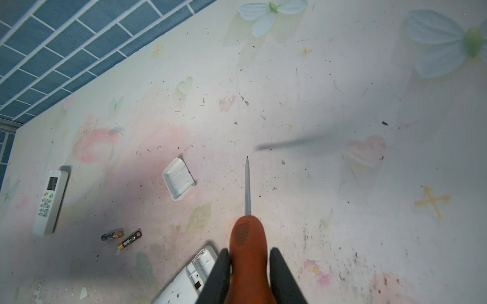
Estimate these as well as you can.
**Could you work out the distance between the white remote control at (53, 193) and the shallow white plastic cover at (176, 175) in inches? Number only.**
13.2

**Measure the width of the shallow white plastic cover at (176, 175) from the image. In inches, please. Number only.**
1.6

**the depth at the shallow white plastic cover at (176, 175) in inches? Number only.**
10.7

